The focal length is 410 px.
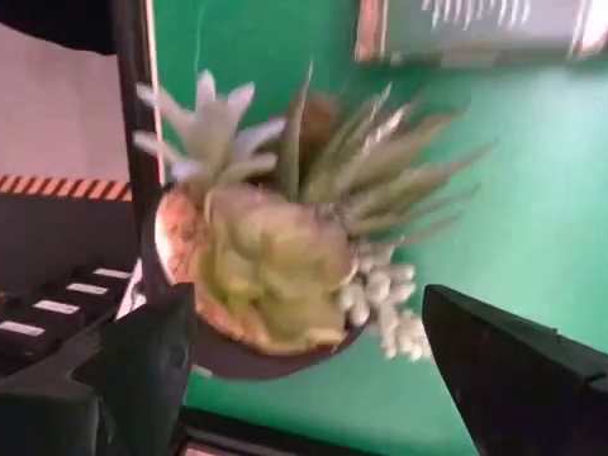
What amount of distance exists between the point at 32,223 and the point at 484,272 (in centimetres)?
140.6

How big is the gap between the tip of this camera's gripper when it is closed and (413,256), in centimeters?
12.0

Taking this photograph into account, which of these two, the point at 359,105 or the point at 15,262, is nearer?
the point at 359,105

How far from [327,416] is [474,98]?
204 mm

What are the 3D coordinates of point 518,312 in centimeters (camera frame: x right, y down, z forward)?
(10.7, 4.2, 21.2)

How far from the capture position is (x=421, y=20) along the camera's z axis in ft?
0.59

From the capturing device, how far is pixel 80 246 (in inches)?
47.95

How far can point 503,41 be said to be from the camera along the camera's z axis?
0.18 metres

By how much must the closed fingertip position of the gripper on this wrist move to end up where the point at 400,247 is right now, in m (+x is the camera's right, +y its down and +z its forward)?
(0.047, -0.008, 0.108)

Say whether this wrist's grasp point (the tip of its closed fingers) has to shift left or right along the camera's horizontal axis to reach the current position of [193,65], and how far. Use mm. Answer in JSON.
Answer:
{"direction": "left", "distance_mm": 61}

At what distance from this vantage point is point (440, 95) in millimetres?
189

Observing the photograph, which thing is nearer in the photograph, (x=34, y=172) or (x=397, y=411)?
(x=397, y=411)

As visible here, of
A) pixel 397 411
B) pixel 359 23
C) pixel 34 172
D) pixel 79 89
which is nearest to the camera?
pixel 359 23

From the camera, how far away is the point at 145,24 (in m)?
0.21

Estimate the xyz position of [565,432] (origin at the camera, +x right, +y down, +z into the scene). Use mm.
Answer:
(40, 31, 65)

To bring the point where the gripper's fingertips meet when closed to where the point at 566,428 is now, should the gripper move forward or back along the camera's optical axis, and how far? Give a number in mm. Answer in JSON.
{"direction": "back", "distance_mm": 45}

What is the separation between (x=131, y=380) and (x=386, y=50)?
17.0 cm

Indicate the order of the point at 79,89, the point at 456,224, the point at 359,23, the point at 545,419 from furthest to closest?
the point at 79,89, the point at 456,224, the point at 359,23, the point at 545,419

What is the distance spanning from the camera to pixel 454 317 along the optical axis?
0.308ft

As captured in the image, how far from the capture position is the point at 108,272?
0.45m

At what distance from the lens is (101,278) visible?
1.426 ft

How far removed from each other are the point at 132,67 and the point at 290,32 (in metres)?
0.09

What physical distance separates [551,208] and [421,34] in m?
0.10

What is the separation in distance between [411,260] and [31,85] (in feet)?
4.53

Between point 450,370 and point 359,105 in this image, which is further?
point 359,105

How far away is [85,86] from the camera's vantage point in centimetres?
114.4

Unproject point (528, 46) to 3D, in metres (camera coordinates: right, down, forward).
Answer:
(0.092, -0.075, 0.175)
